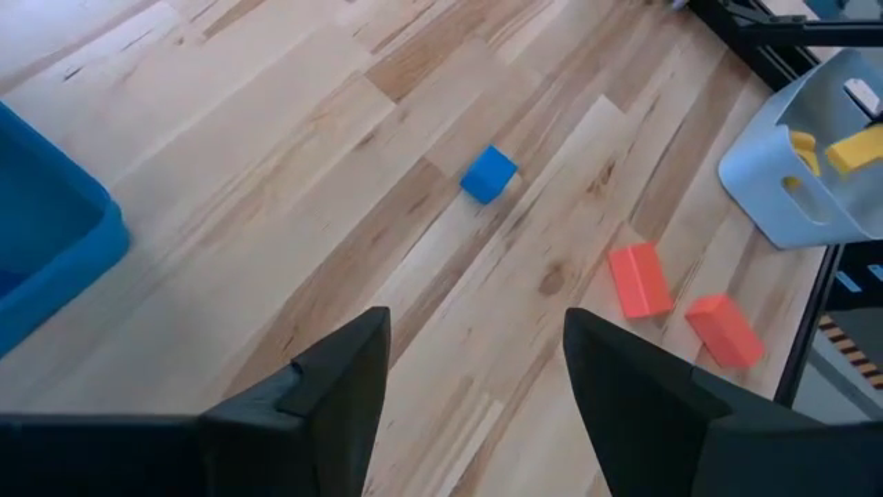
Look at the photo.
quick q: the red-orange cube at (715,318) or the blue block at (489,174), which is smaller in real life?
[A] the red-orange cube
[B] the blue block
Answer: B
left or right: which way does the blue block at (489,174) go to reach the red-orange cube at (715,318)?
[A] right
[B] left
Answer: A
To get to the blue block at (489,174), what vertical direction in the photo does the red-orange cube at (715,318) need to move in?
[A] up
[B] down
Answer: A
